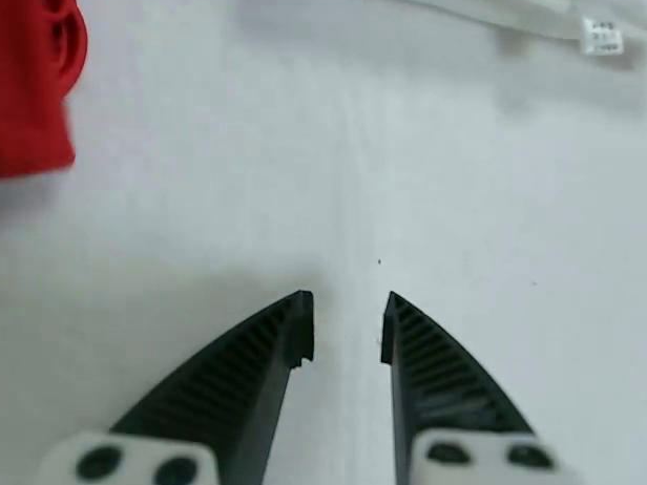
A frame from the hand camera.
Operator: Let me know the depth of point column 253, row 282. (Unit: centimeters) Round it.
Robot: about 14 cm
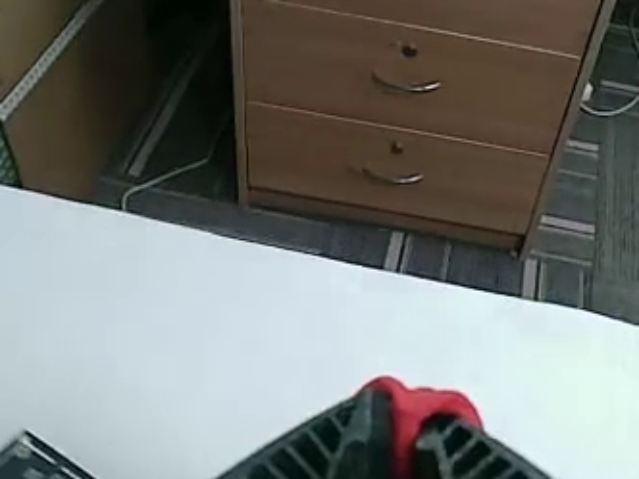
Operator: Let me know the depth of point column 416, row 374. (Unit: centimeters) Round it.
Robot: about 47 cm
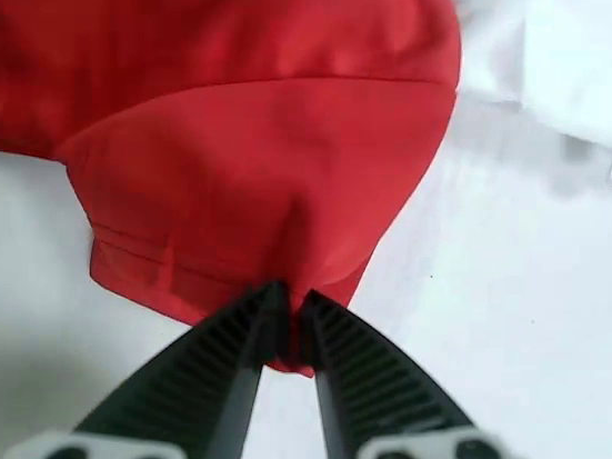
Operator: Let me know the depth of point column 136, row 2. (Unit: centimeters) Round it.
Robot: about 19 cm
